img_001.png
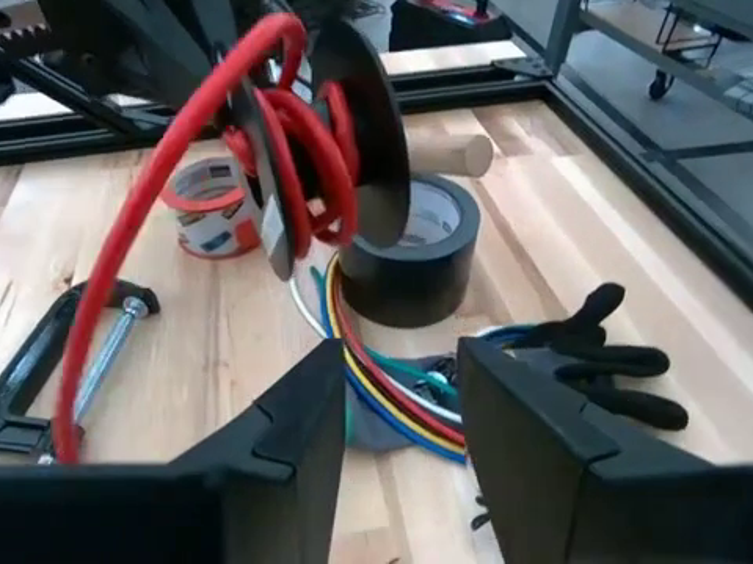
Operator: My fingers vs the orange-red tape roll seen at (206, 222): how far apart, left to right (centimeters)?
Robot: left by 13.2
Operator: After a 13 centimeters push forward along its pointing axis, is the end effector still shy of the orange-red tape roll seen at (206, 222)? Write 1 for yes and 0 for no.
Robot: 1
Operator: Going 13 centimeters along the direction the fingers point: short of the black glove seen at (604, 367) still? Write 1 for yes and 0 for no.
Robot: 1
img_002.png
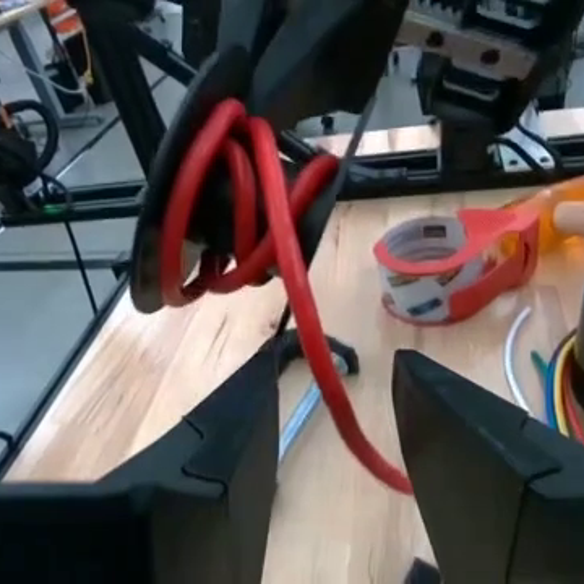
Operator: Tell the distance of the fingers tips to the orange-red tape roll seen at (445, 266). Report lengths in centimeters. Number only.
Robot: 31.6
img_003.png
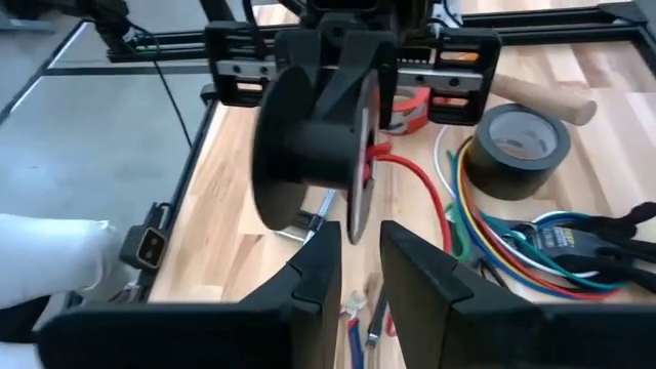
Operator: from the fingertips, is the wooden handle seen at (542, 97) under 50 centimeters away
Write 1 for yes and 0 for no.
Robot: 1
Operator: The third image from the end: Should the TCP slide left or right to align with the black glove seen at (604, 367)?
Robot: right
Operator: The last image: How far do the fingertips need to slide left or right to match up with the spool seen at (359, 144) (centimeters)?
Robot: right by 0.2
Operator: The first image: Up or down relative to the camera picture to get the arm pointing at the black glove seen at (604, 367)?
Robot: down
